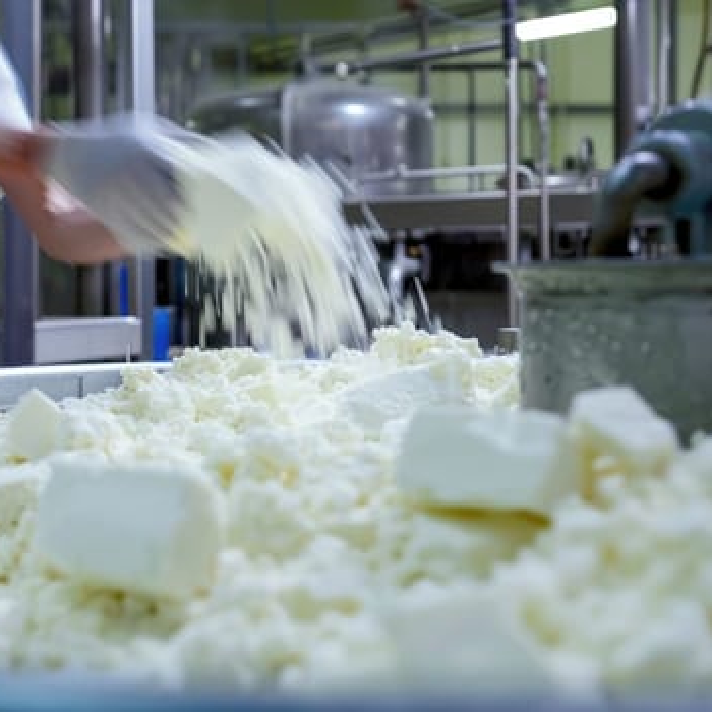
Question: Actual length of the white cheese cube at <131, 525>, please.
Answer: Approximately 4.7 inches

